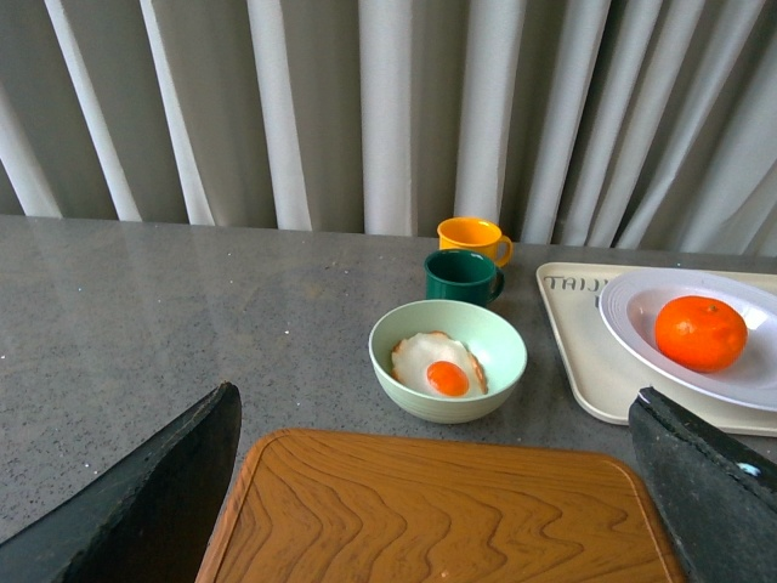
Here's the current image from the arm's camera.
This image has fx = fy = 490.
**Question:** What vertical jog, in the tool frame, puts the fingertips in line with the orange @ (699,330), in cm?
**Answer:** It's 16.6 cm down in the gripper's frame.

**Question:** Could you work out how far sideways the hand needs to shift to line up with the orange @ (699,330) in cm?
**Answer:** About 26.5 cm to the right.

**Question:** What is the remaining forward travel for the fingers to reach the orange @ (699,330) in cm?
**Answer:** The orange @ (699,330) is 27.2 cm ahead.

